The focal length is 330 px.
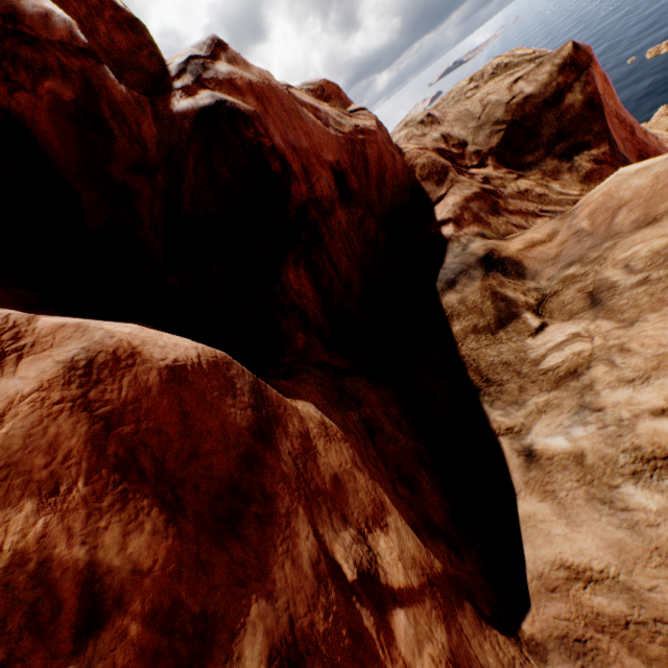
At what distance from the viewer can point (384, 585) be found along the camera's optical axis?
2777 mm

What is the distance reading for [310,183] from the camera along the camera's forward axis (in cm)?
718

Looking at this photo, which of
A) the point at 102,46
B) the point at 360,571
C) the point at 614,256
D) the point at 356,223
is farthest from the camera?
the point at 356,223

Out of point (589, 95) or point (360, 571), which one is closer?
point (360, 571)

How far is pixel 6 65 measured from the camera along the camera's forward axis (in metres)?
4.00

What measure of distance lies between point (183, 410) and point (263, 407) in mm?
883

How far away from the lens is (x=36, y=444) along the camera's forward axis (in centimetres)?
204

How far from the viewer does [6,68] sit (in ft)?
13.1

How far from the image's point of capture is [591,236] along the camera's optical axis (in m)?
5.97

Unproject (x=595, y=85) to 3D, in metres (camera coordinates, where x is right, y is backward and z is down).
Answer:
(8.15, -10.41, -7.76)

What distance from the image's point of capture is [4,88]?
3.89 metres

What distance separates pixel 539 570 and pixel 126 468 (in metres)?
4.34

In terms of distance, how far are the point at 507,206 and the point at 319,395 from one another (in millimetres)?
8239

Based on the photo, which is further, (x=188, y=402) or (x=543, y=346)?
(x=543, y=346)

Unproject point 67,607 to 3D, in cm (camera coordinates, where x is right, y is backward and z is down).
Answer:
(-135, -169, 138)

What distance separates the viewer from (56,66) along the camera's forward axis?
438 centimetres

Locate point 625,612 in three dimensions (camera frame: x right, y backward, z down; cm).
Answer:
(259, -297, 247)

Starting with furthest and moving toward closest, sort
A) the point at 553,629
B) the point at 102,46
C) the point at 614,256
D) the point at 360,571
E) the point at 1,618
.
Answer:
the point at 102,46, the point at 614,256, the point at 553,629, the point at 360,571, the point at 1,618

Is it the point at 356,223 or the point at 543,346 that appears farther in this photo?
the point at 356,223

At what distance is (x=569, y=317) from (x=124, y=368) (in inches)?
236

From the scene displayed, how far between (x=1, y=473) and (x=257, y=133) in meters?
5.93

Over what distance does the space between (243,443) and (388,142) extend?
1135 centimetres

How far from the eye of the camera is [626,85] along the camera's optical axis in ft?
225
